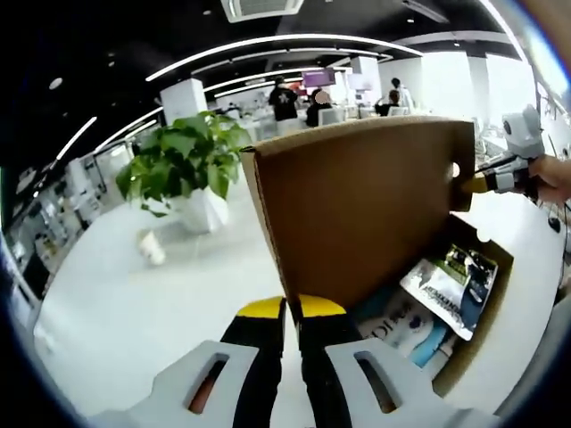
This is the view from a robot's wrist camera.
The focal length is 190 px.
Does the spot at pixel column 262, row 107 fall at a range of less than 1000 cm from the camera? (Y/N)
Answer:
Y
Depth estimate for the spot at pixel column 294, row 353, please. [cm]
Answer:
20.0 cm
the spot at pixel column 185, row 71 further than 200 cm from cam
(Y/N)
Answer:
Y
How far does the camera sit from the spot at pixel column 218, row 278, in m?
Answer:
0.332 m
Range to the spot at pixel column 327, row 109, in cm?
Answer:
234.8 cm
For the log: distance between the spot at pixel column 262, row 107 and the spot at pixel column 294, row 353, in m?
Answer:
6.377 m
